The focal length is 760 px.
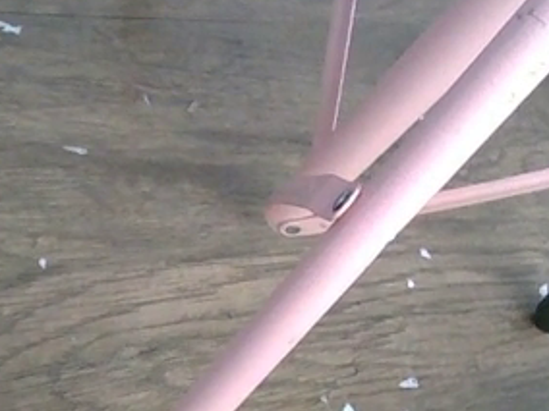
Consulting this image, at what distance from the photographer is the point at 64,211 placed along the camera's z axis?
12.20 inches

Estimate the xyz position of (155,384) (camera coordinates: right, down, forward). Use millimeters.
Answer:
(-46, 70, 288)

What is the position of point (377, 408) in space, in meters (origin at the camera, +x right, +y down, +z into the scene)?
(0.045, 0.089, 0.333)

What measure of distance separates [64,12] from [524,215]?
0.273m

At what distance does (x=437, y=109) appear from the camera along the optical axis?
16.9cm

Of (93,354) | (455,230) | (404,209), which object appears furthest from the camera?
(455,230)

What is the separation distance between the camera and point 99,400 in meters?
0.274

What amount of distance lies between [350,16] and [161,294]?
13.2 cm

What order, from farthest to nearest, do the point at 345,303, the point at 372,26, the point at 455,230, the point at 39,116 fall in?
1. the point at 372,26
2. the point at 455,230
3. the point at 345,303
4. the point at 39,116

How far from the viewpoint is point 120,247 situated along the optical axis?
313mm

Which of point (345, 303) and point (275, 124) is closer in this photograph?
point (345, 303)

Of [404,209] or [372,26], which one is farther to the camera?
[372,26]

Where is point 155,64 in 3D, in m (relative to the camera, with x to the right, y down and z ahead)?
(-0.059, -0.069, 0.378)

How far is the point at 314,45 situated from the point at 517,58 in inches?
11.30

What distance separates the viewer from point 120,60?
0.368 metres

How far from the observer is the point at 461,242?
415mm

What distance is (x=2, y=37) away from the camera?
34.2 cm

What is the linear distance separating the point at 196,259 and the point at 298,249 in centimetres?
5.5

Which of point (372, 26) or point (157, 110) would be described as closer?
point (157, 110)

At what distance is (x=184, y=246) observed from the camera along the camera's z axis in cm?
32.9

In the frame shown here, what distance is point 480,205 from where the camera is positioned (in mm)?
437

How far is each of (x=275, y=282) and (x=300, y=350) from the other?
3.3cm

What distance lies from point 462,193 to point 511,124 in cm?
21.1
